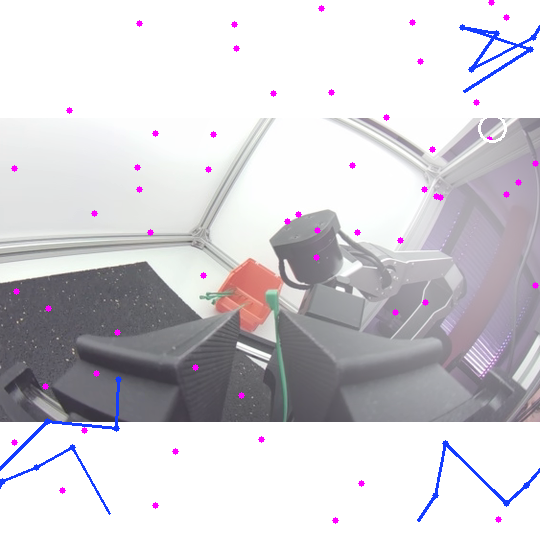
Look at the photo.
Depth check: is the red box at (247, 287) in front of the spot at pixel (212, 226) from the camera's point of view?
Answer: yes
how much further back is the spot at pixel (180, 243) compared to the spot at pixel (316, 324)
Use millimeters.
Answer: 740
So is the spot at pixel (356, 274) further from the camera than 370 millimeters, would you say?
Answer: no
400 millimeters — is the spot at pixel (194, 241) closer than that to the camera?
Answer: no
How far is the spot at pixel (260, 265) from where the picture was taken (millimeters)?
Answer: 741
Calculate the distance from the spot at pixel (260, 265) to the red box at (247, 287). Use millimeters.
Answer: 90
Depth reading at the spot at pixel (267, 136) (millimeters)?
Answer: 776
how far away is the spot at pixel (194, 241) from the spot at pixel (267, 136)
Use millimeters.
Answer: 538
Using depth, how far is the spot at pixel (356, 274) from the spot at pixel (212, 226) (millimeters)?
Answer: 800
